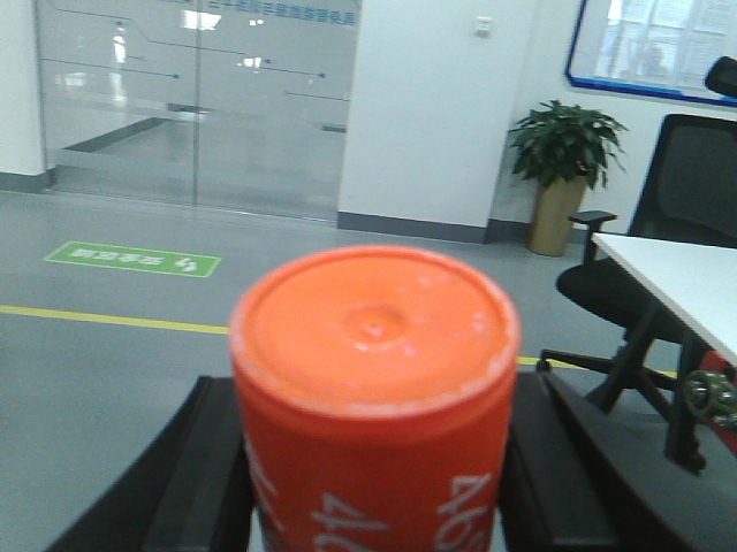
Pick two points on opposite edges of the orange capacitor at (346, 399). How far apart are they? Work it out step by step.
Actual span ≈ 4.0 cm
Edges: (237, 399), (513, 399)
Span in the image = 513 − 237 = 276 px
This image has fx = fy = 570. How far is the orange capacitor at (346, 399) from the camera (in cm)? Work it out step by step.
Depth = focal length × actual span ÷ span in the image = 570 × 4.0 ÷ 276 = 8.3 cm
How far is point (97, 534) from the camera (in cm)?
7.2
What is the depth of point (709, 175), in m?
1.83
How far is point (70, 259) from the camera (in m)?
2.68
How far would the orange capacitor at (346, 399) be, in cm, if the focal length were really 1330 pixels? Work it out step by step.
Depth = focal length × actual span ÷ span in the image = 1330 × 4.0 ÷ 276 = 19.3 cm
